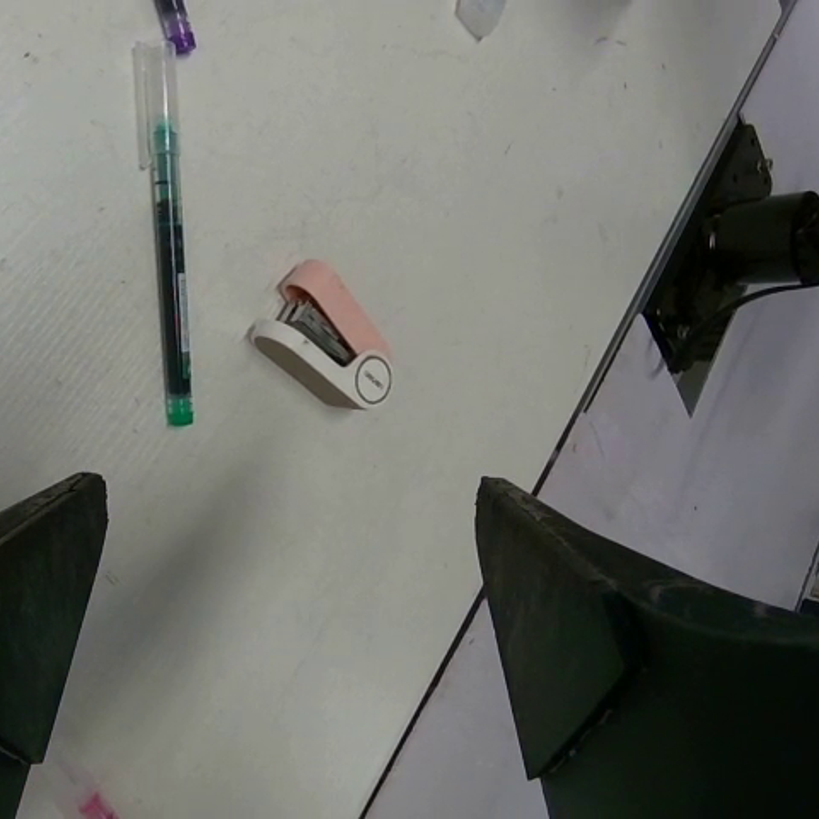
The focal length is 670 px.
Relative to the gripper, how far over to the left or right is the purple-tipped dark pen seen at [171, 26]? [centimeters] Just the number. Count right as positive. -4.8
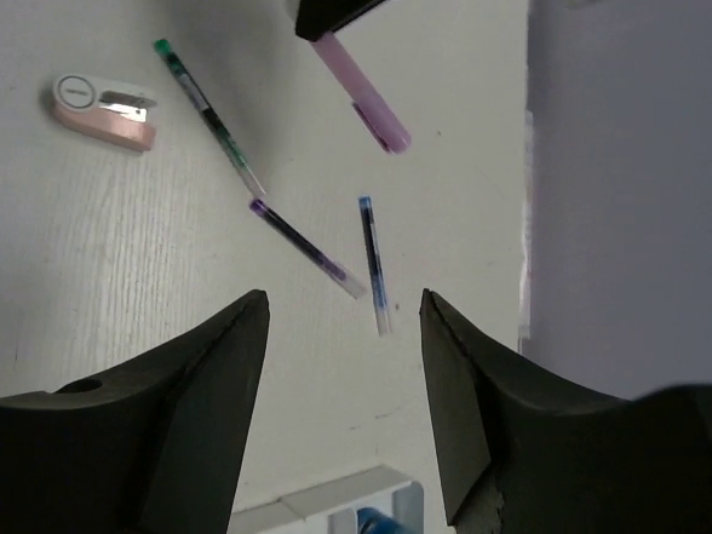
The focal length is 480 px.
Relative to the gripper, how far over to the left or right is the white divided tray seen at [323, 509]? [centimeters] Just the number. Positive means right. -2.7
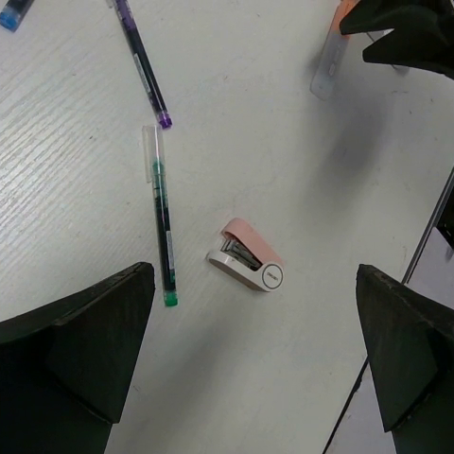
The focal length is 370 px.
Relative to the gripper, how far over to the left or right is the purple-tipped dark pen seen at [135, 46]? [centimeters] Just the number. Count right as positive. -9.6
